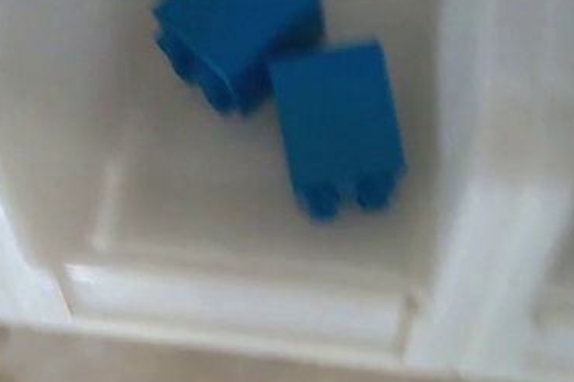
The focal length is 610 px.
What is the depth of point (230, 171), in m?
0.200
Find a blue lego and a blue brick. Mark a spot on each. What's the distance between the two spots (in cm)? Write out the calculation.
Blue lego: at (246, 5), depth ≈ 17.0 cm
Blue brick: at (335, 100), depth ≈ 16.7 cm
Offset in the image plane ≈ 3.8 cm
Depth offset = 17.0 − 16.7 = 0.3 cm
Distance = √(offset in the image plane² + depth offset²) = √(3.8² + 0.3²) = 3.8 cm
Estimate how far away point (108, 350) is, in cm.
20.2
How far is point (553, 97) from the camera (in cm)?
11.7
